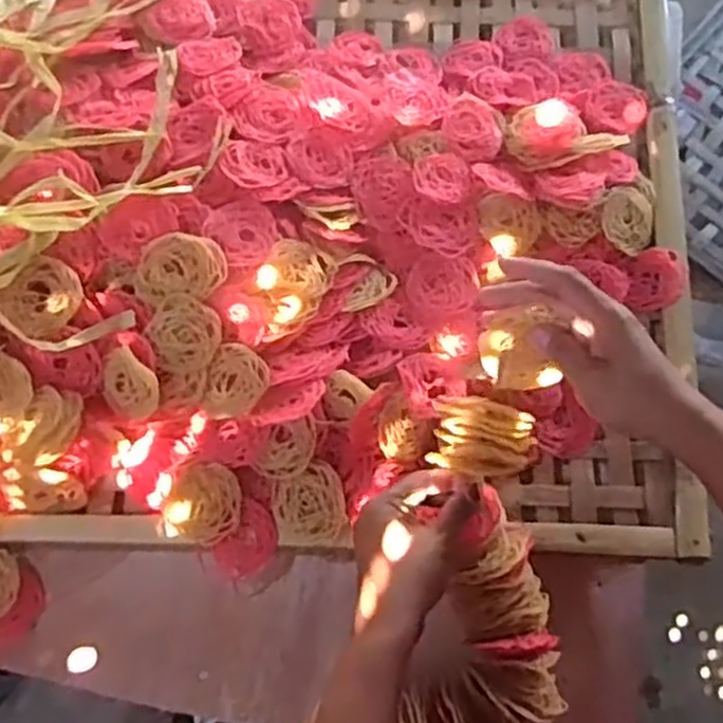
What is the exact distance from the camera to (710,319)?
1.607 metres

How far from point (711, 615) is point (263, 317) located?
105.9cm

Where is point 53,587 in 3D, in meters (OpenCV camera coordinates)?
(-0.260, 0.192, 0.688)

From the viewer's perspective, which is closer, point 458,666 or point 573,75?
point 458,666

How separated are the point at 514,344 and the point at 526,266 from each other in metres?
0.068

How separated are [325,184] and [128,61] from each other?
0.256 meters

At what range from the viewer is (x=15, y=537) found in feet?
2.254

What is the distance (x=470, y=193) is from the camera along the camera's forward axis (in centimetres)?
72.0

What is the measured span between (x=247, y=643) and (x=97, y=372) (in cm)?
25.8

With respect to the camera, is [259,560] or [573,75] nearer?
[259,560]

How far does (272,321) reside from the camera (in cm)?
66.0

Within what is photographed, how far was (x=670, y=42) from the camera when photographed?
0.822m

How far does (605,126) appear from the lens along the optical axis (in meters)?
0.787

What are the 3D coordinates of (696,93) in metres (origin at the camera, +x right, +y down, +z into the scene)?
(0.564, -0.450, 1.294)

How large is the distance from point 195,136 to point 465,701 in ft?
1.751

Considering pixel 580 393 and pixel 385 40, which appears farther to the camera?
pixel 385 40

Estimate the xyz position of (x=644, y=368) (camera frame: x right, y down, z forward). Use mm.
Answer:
(174, 4, 473)

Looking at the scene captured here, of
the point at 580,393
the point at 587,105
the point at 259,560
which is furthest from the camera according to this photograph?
the point at 587,105

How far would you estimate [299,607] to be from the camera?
2.208 feet

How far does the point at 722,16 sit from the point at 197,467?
49.32 inches

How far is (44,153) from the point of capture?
693mm

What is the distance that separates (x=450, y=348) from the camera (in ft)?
2.246

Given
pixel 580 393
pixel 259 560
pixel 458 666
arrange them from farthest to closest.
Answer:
1. pixel 259 560
2. pixel 458 666
3. pixel 580 393
